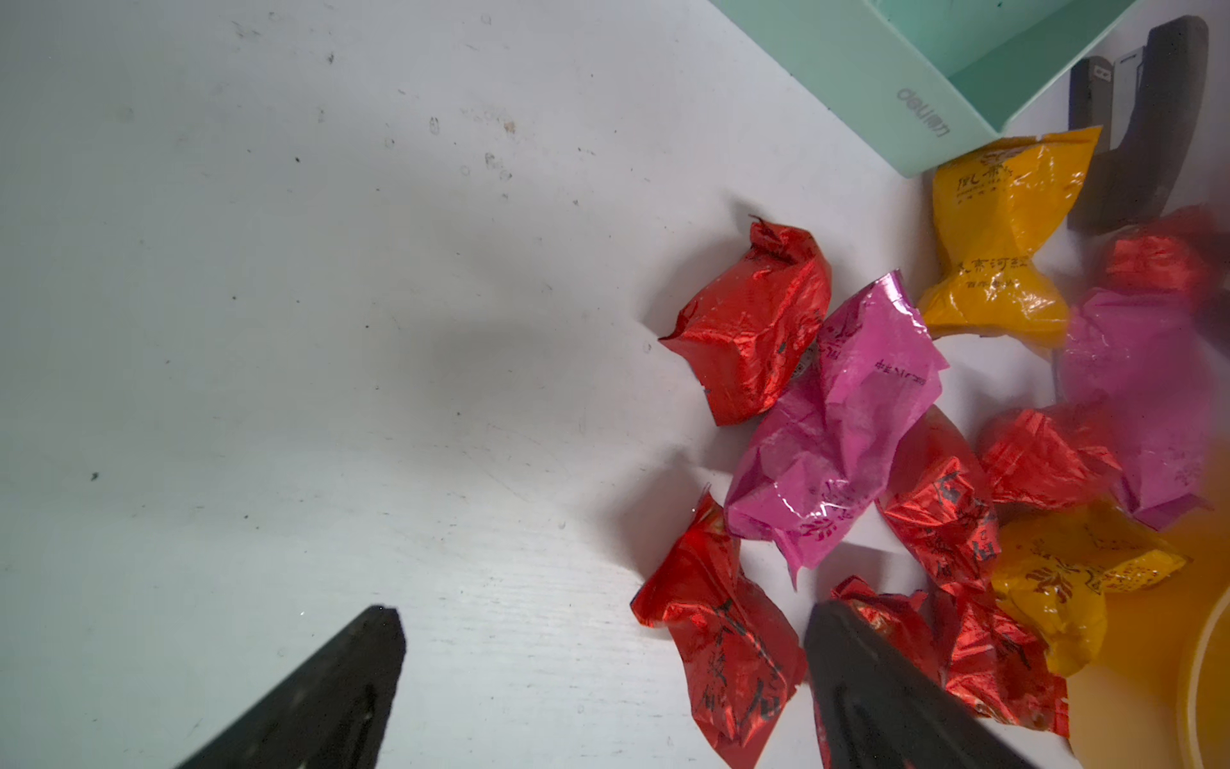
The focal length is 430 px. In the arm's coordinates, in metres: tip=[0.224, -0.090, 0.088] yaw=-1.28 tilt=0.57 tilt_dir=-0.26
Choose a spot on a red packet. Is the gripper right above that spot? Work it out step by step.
Red packet: at (745, 661)
Spot straight below the gripper: (547, 517)
Offset right in the picture ≈ 0.064 m
Offset up in the picture ≈ -0.042 m
Picture right, in the arm's axes = (cos(yaw), sin(yaw)) = (cos(-1.28), sin(-1.28)) = (0.287, -0.958)
Picture up, in the arm's axes = (-sin(yaw), cos(yaw)) = (0.958, 0.287)
Move = offset right * picture right + offset up * picture up = 0.064 * (0.287, -0.958) + (-0.042) * (0.958, 0.287) = (-0.022, -0.073) m
Target = tip + move = (0.224, -0.090) + (-0.022, -0.073) = (0.202, -0.163) m
Length of the move = sqrt((-0.022)^2 + (-0.073)^2) = 0.076 m
Lined up (within 0.02 m)? 0.076 >= 0.02, so no
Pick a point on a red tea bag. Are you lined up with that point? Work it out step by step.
Red tea bag: at (1048, 457)
Spot straight below the gripper: (547, 517)
Offset right in the picture ≈ 0.243 m
Offset up in the picture ≈ 0.014 m
Picture right, in the arm's axes = (cos(yaw), sin(yaw)) = (cos(-1.28), sin(-1.28)) = (0.287, -0.958)
Picture up, in the arm's axes = (-sin(yaw), cos(yaw)) = (0.958, 0.287)
Move = offset right * picture right + offset up * picture up = 0.243 * (0.287, -0.958) + 0.014 * (0.958, 0.287) = (0.083, -0.229) m
Target = tip + move = (0.224, -0.090) + (0.083, -0.229) = (0.307, -0.319) m
Length of the move = sqrt(0.083^2 + (-0.229)^2) = 0.244 m
Lined up (within 0.02 m)? 0.244 >= 0.02, so no
